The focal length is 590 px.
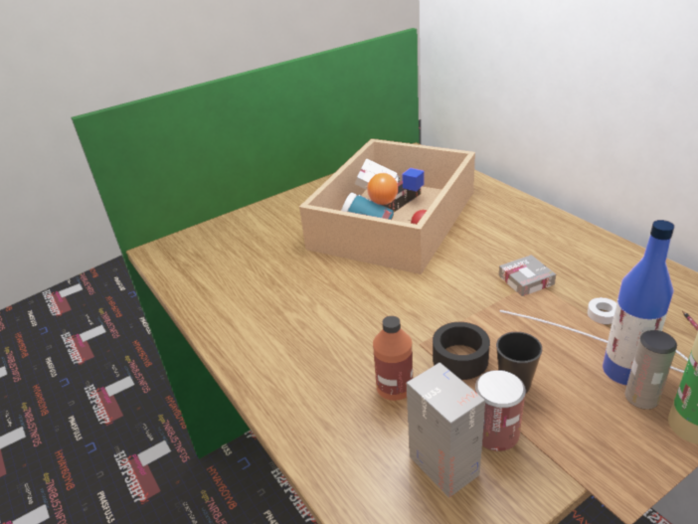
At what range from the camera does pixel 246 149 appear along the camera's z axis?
1.568 meters

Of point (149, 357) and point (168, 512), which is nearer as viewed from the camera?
point (168, 512)

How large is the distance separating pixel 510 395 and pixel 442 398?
0.129 m

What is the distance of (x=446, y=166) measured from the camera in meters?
1.579

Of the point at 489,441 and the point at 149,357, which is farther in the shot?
the point at 149,357

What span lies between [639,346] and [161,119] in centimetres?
112.8

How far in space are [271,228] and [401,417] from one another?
0.709m

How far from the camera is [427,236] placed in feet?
4.264

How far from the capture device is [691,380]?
85.1cm

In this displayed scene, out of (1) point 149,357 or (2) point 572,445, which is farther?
(1) point 149,357

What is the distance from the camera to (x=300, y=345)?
3.803 ft

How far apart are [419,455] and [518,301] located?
452mm

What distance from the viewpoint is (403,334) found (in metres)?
0.972

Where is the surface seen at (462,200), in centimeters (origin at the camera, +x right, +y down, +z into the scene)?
(29.4, -16.0, 151.6)

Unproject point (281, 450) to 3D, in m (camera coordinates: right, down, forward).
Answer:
(-0.109, 0.307, 0.957)

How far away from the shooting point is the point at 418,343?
113.5 centimetres

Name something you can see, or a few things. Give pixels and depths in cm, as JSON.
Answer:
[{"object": "box", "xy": [527, 275], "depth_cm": 122.9}, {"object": "cube", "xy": [413, 179], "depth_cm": 151.3}, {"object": "cup", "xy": [519, 351], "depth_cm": 101.6}]

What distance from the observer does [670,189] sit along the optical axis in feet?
4.138
